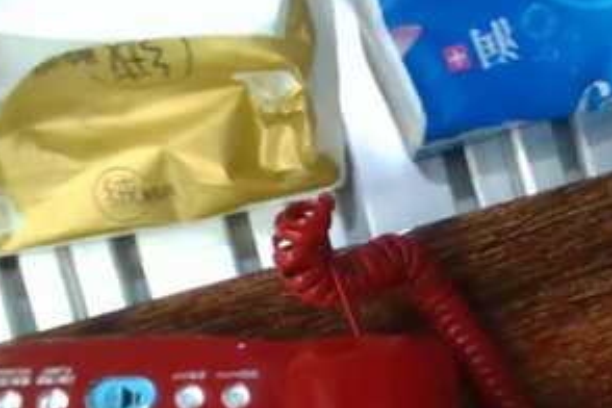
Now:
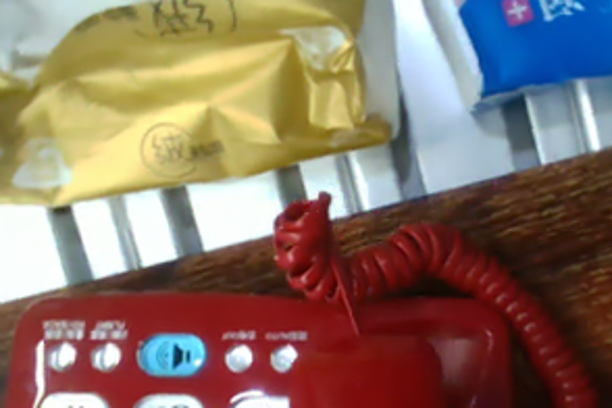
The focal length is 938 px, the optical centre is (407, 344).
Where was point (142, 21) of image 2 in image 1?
[100, 65]
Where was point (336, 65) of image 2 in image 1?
[287, 107]
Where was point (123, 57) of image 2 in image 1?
[79, 104]
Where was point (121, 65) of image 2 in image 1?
[76, 113]
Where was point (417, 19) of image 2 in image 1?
[360, 71]
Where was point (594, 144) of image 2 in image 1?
[530, 189]
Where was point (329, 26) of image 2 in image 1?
[281, 69]
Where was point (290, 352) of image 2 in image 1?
[241, 390]
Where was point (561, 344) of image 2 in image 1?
[508, 376]
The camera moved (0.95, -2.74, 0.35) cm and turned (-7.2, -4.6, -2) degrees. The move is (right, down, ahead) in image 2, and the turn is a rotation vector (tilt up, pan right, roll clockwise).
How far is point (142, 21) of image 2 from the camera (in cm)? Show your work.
In image 1: (100, 65)
Lens distortion: small
With the camera's turn undone = (100, 65) rotated by (7.2, 4.6, 2) degrees = (181, -71)
Parallax in y = -71 - 21 = -92 px
Pixels from centre = -71 - 344 = -415 px
Depth = (focal length · move down - pixels from centre · move ahead) / parallax = (938 · (-2.74) - (-415) · 0.35) / (-92) = (-2570.12 - (-145.25)) / (-92) = -2424.87 / (-92) = 26.4 cm
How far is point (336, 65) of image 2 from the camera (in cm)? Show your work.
In image 1: (287, 107)
Lens distortion: small
With the camera's turn undone = (287, 107) rotated by (7.2, 4.6, 2) degrees = (370, -24)
Parallax in y = -24 - 65 = -89 px
Pixels from centre = -24 - 344 = -368 px
Depth = (focal length · move down - pixels from centre · move ahead) / parallax = (938 · (-2.74) - (-368) · 0.35) / (-89) = (-2570.12 - (-128.8)) / (-89) = -2441.32 / (-89) = 27.4 cm
